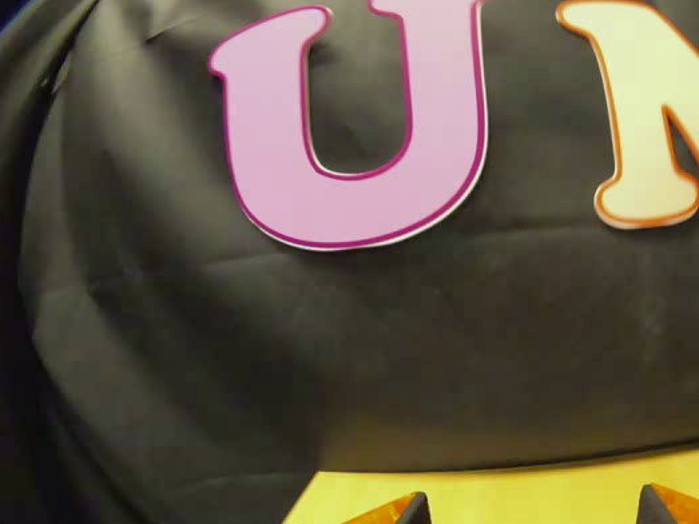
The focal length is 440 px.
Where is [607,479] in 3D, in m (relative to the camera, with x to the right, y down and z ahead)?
(0.287, 0.298, 0.377)

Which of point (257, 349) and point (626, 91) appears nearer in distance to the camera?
point (626, 91)

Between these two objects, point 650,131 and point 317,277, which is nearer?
point 650,131

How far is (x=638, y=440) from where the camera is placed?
14.47 inches

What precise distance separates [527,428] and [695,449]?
249 millimetres

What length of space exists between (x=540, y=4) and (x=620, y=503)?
59.8 centimetres

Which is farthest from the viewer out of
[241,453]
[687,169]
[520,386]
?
[241,453]

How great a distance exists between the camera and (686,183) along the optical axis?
0.955 ft

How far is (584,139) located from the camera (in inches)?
12.45

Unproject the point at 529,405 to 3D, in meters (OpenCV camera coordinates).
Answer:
(0.179, 0.170, 0.388)

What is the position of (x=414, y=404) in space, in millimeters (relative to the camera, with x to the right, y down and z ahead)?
(62, 167, 421)

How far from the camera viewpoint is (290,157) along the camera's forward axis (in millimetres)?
393

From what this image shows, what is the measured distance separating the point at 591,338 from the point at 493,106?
0.265m

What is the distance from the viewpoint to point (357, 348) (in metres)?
0.418

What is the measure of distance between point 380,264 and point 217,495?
0.468m

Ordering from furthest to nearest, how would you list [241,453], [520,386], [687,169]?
[241,453] → [520,386] → [687,169]

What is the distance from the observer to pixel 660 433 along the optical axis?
0.358 metres

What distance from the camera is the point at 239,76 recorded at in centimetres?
39.1

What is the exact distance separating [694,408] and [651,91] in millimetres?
402

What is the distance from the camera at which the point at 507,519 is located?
0.371 meters

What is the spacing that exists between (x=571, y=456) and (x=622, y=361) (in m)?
0.163

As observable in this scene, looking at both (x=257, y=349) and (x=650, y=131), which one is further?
(x=257, y=349)

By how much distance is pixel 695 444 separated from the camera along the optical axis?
36.4 cm
